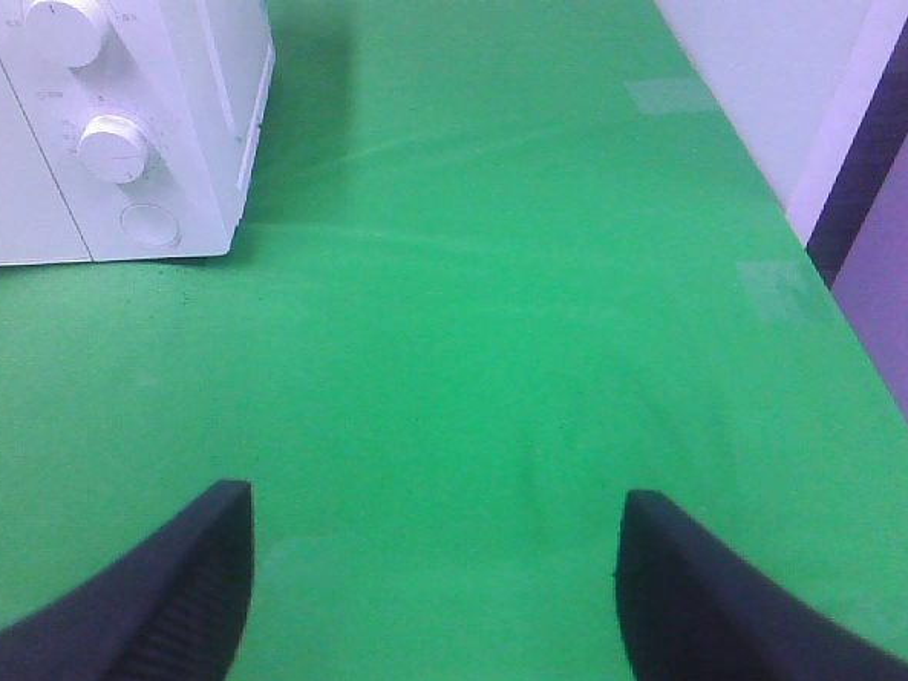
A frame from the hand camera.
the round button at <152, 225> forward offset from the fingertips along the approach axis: 39.4 centimeters
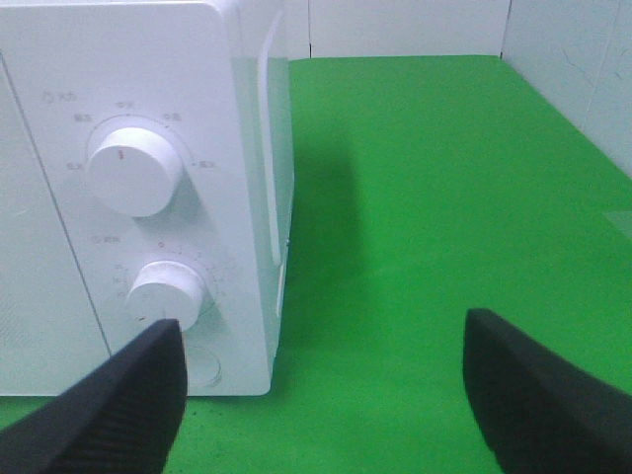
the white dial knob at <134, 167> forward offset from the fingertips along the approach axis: 10.4 centimeters
